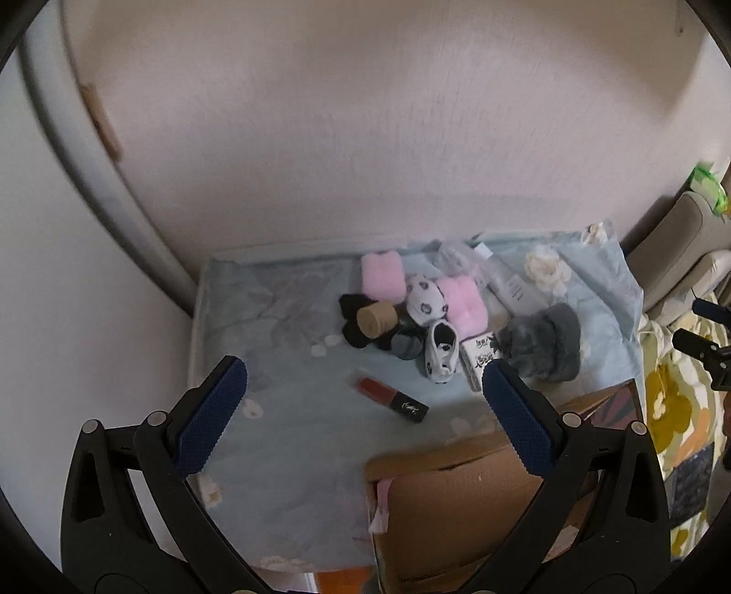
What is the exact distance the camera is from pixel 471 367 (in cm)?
31.6

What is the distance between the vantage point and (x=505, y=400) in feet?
0.287

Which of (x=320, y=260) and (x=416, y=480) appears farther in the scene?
(x=320, y=260)

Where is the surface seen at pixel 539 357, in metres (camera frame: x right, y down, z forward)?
(0.218, 0.067, 0.295)

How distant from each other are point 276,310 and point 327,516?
0.834 feet

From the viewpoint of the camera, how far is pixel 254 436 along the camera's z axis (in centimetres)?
26.7

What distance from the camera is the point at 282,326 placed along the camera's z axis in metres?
0.337

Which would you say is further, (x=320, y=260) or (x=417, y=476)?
(x=320, y=260)

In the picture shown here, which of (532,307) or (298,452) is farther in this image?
(532,307)

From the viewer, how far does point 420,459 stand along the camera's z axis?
0.252 metres

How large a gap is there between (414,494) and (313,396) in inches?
6.13

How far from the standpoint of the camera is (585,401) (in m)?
0.269

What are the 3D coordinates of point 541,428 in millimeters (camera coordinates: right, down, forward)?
(53, 37, 65)

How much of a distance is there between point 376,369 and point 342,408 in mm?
60

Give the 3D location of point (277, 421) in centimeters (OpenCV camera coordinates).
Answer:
(-9.4, 13.0, 27.9)

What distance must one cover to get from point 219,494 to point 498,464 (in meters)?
0.318

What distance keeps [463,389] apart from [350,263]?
22.5 centimetres

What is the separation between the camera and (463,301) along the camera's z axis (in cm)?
33.0

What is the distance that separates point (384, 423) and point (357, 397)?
0.042 metres

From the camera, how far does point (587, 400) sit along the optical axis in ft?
0.888

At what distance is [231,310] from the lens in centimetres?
34.2
